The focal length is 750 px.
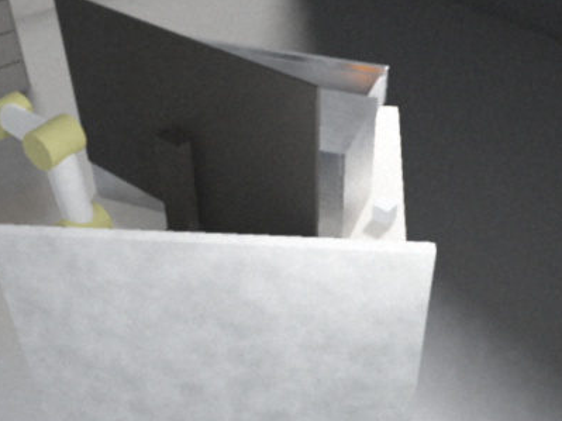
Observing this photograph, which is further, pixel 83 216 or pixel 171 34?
pixel 83 216

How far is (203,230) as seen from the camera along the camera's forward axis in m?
1.403

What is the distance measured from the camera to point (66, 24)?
1225 mm

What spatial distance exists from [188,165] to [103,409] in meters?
0.471

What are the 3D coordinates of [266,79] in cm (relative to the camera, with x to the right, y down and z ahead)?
(-1.8, -17.0, 97.2)

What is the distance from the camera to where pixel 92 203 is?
4.160ft

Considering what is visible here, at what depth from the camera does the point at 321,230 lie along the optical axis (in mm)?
1336

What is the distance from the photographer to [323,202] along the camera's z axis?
1.296 meters

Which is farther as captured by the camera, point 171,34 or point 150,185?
point 150,185

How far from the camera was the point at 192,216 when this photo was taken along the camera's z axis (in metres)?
1.231

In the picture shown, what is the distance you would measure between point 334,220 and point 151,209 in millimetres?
385

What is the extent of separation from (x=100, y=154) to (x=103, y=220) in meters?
0.162

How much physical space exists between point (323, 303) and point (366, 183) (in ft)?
1.305

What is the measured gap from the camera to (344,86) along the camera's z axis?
154.6 cm

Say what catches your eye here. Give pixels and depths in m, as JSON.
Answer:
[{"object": "block", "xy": [385, 210], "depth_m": 1.402}, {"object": "monitor", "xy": [197, 121], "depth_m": 1.117}]

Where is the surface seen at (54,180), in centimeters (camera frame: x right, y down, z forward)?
(-36.3, -4.7, 118.9)

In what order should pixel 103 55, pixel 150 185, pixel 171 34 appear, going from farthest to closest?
1. pixel 150 185
2. pixel 103 55
3. pixel 171 34

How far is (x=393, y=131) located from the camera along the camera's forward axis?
168.2 centimetres
